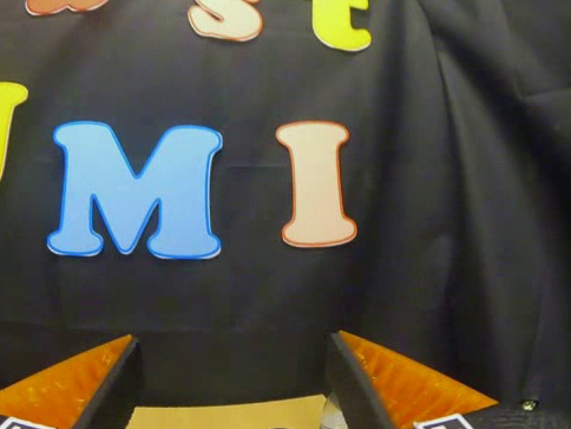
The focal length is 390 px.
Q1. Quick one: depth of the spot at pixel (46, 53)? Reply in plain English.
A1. It's roughly 65.9 cm from the lens.

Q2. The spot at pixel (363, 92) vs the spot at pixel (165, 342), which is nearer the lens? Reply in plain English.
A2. I'd say the spot at pixel (165, 342).

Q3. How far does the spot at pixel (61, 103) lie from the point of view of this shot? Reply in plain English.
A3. Somewhere near 66.8 cm.

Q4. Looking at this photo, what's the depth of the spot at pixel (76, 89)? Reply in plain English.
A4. It's about 68.1 cm away.

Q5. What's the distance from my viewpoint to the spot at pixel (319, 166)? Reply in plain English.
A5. 82.8 cm or so.

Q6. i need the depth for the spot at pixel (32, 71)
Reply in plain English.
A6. Roughly 64.4 cm.

